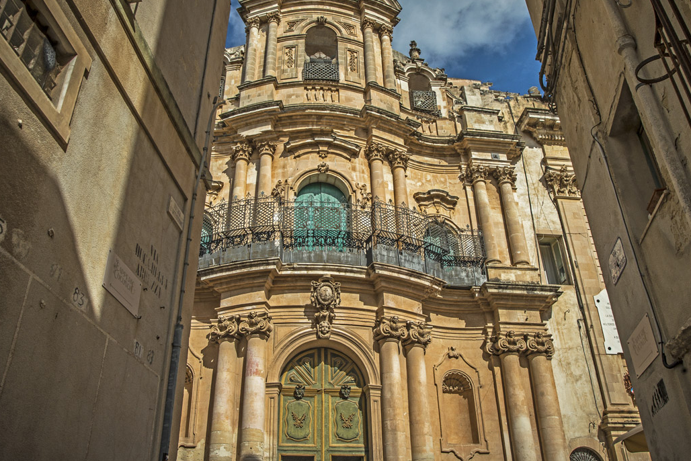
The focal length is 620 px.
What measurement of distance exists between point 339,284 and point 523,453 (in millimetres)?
5572

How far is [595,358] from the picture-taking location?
54.3 feet

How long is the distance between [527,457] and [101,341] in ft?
38.1

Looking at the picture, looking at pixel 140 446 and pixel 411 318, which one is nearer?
pixel 140 446

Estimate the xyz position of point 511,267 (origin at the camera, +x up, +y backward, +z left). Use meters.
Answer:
(-0.98, -16.85, -4.47)

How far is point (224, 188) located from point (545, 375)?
9946 mm

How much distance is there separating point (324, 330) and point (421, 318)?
2396 mm

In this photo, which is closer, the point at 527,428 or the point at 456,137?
the point at 527,428

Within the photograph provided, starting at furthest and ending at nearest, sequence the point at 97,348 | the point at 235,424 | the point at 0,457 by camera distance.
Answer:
the point at 235,424 → the point at 97,348 → the point at 0,457

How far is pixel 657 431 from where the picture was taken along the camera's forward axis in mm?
7019

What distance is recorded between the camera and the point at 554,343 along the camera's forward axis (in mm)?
16732

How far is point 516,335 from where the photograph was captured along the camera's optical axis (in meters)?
15.6

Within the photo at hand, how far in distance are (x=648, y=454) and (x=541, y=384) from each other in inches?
133

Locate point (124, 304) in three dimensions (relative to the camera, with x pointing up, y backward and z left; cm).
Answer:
(-64, -535, 191)

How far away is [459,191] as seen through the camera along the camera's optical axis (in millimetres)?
19110

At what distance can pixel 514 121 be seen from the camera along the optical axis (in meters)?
21.6

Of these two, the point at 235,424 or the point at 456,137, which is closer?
the point at 235,424

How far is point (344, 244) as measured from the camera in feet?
50.7

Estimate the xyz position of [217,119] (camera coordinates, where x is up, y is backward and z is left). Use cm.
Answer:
(334, -1864, 385)

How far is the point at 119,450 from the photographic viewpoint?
5.15 meters

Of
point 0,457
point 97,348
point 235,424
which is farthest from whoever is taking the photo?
point 235,424

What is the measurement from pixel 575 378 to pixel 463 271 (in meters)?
3.99

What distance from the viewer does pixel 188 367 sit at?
558 inches
